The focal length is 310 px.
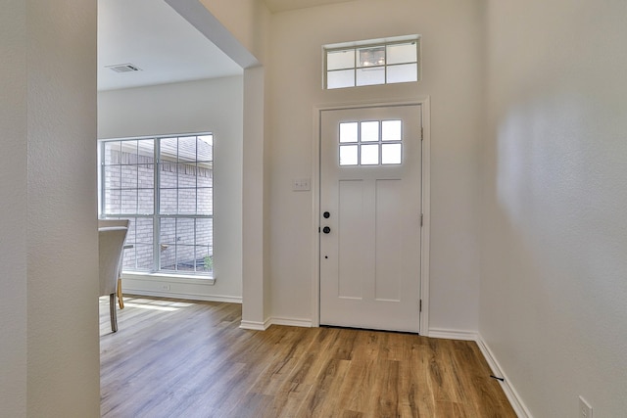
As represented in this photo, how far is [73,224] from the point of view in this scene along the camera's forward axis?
120cm

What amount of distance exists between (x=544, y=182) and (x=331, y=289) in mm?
1929

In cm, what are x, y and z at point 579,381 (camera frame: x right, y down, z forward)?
(99, 64, 116)

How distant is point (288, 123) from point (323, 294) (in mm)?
1659

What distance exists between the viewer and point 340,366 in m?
2.18

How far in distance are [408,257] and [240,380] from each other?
5.40ft

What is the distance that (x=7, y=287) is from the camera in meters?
1.05

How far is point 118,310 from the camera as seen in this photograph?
11.3 feet

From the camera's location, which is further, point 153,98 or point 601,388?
point 153,98

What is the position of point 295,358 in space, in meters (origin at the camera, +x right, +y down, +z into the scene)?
(-0.13, 1.11, 2.31)

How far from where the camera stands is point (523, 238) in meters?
1.68

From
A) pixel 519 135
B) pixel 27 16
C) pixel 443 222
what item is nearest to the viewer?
pixel 27 16

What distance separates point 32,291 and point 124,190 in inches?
146

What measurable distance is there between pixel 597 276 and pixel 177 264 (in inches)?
163

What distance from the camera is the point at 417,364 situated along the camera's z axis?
221 centimetres

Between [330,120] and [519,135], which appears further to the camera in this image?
[330,120]

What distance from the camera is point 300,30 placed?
2.94 meters

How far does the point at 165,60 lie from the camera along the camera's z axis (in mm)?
3369

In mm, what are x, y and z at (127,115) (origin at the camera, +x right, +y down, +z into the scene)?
(-2486, -1259, 4156)

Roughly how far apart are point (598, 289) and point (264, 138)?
8.16 feet

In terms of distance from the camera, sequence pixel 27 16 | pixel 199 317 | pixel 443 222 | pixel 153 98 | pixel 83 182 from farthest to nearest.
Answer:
pixel 153 98 > pixel 199 317 > pixel 443 222 > pixel 83 182 > pixel 27 16

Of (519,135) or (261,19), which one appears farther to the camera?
(261,19)

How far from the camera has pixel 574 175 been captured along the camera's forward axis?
3.93 feet
